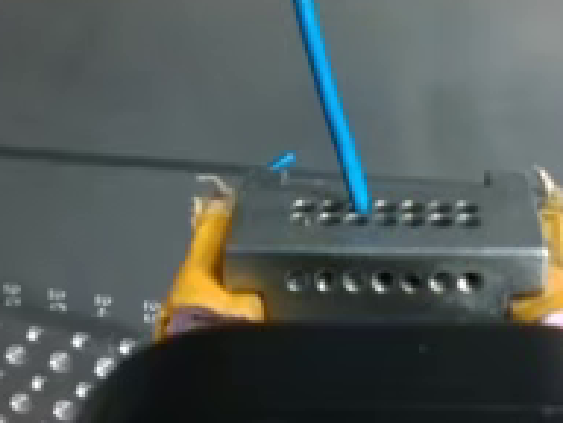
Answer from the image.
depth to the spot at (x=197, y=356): 8.6 centimeters.
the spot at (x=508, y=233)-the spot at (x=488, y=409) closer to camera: The spot at (x=488, y=409).
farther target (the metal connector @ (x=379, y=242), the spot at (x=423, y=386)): The metal connector @ (x=379, y=242).
